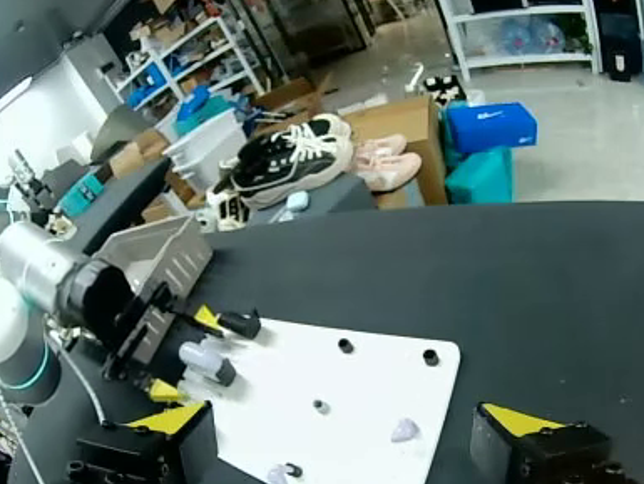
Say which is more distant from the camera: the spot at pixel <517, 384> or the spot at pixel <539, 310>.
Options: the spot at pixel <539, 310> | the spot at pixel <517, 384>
the spot at pixel <539, 310>
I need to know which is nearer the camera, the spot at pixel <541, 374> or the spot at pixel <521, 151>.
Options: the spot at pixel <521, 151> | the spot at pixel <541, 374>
the spot at pixel <541, 374>
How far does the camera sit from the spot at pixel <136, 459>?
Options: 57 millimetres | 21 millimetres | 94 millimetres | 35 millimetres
57 millimetres
